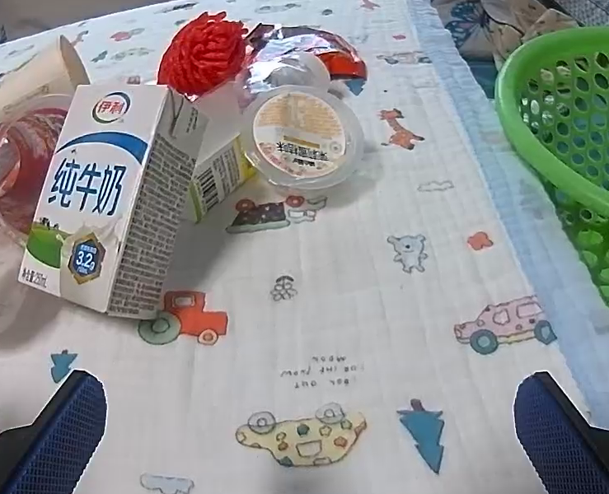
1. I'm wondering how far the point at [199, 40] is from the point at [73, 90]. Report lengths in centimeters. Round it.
around 13cm
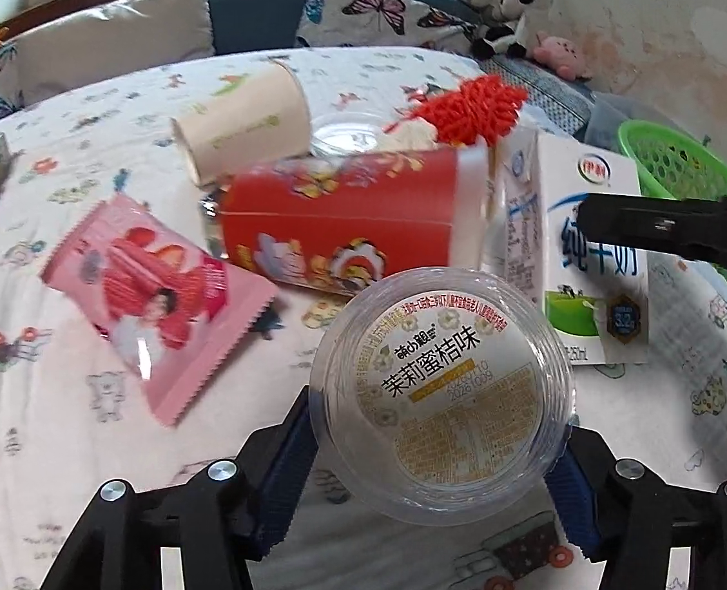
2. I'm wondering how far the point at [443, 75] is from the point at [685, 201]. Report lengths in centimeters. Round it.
around 48cm
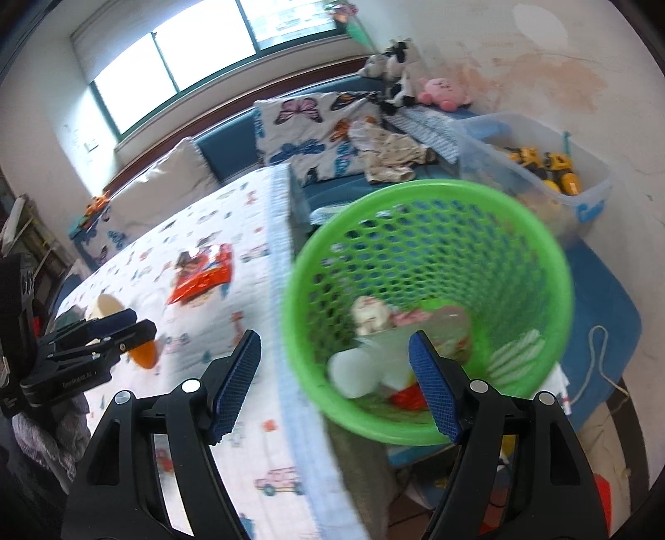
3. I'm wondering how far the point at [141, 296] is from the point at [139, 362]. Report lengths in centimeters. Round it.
around 18cm
